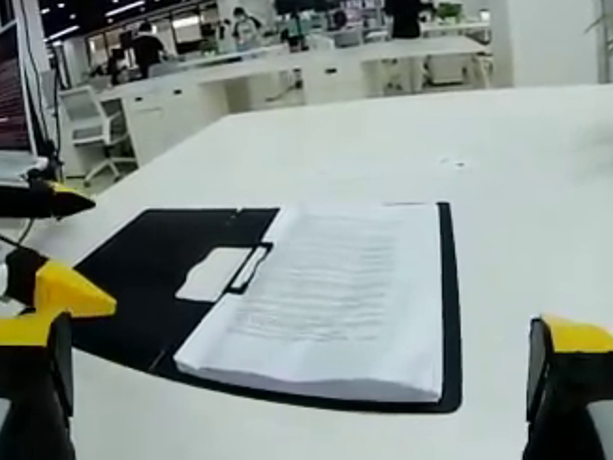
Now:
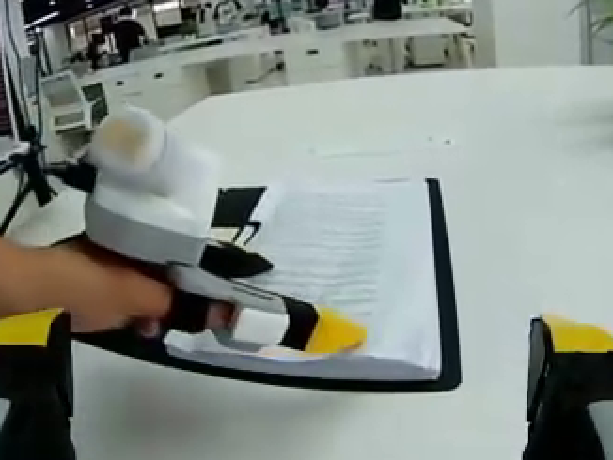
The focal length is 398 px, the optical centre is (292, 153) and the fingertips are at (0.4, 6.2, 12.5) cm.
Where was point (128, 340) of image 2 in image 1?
[138, 355]
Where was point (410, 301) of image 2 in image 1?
[416, 324]
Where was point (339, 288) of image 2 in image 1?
[346, 310]
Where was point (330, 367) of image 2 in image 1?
[334, 387]
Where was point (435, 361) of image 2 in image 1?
[436, 384]
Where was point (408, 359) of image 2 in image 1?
[411, 382]
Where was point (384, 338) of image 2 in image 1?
[388, 361]
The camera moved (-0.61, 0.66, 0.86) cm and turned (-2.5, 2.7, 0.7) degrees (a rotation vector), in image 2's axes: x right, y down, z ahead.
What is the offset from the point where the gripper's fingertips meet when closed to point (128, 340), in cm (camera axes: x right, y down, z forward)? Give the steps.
Same point in image 1: (138, 355)
Lens distortion: too large to triangulate
Depth ~ 30.8 cm
Right of the camera ~ -14.7 cm
Down from the camera ~ 16.9 cm
From the fingertips = (right, down, depth) - fingertips = (-14.7, 16.9, 30.8) - (0.4, 6.2, 12.5) = (-15.1, 10.7, 18.3) cm
Between the fingers? no
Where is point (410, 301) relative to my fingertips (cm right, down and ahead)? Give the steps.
Same point in image 1: (416, 324)
Lens distortion: too large to triangulate
Depth ~ 28.7 cm
Right of the camera ~ 9.3 cm
Down from the camera ~ 11.6 cm
From the fingertips = (right, down, depth) - fingertips = (9.3, 11.6, 28.7) - (0.4, 6.2, 12.5) = (8.9, 5.4, 16.2) cm
Between the fingers? no
